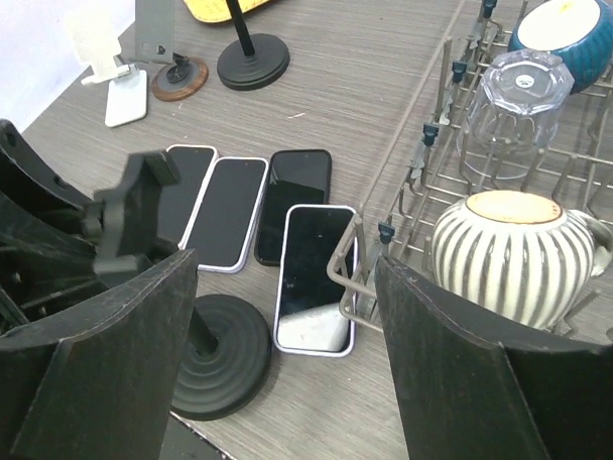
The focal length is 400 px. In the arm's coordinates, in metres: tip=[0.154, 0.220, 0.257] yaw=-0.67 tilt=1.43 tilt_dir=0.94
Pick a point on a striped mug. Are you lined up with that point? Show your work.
Striped mug: at (510, 252)
Going straight down, the gripper lands at: (351, 378)
Error right in the image: about 0.114 m
Error up in the image: about 0.046 m
Image right, in the arm's axes = (cos(yaw), sin(yaw)) = (cos(-0.67), sin(-0.67)) = (0.784, -0.621)
Image up, in the arm's axes = (-sin(yaw), cos(yaw)) = (0.621, 0.784)
Move = error right * image right + error up * image up = 0.114 * (0.784, -0.621) + 0.046 * (0.621, 0.784) = (0.118, -0.035) m
Goal = tip + move = (0.154, 0.220) + (0.118, -0.035) = (0.272, 0.185) m
Length of the move = sqrt(0.118^2 + (-0.035)^2) = 0.123 m
Lined up (within 0.02 m)? 0.123 >= 0.02, so no
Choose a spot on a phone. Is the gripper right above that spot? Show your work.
Phone: at (312, 328)
Going straight down, the gripper lands at: (351, 378)
Error right in the image: about -0.032 m
Error up in the image: about 0.042 m
Image right, in the arm's axes = (cos(yaw), sin(yaw)) = (cos(-0.67), sin(-0.67)) = (0.784, -0.621)
Image up, in the arm's axes = (-sin(yaw), cos(yaw)) = (0.621, 0.784)
Move = error right * image right + error up * image up = -0.032 * (0.784, -0.621) + 0.042 * (0.621, 0.784) = (0.001, 0.053) m
Goal = tip + move = (0.154, 0.220) + (0.001, 0.053) = (0.155, 0.273) m
Length of the move = sqrt(0.001^2 + 0.053^2) = 0.053 m
Lined up (within 0.02 m)? 0.053 >= 0.02, so no
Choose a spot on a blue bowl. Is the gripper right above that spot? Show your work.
Blue bowl: at (546, 30)
Going straight down, the gripper lands at: (351, 378)
Error right in the image: about 0.209 m
Error up in the image: about 0.271 m
Image right, in the arm's axes = (cos(yaw), sin(yaw)) = (cos(-0.67), sin(-0.67)) = (0.784, -0.621)
Image up, in the arm's axes = (-sin(yaw), cos(yaw)) = (0.621, 0.784)
Move = error right * image right + error up * image up = 0.209 * (0.784, -0.621) + 0.271 * (0.621, 0.784) = (0.332, 0.083) m
Goal = tip + move = (0.154, 0.220) + (0.332, 0.083) = (0.486, 0.303) m
Length of the move = sqrt(0.332^2 + 0.083^2) = 0.342 m
Lined up (within 0.02 m)? 0.342 >= 0.02, so no
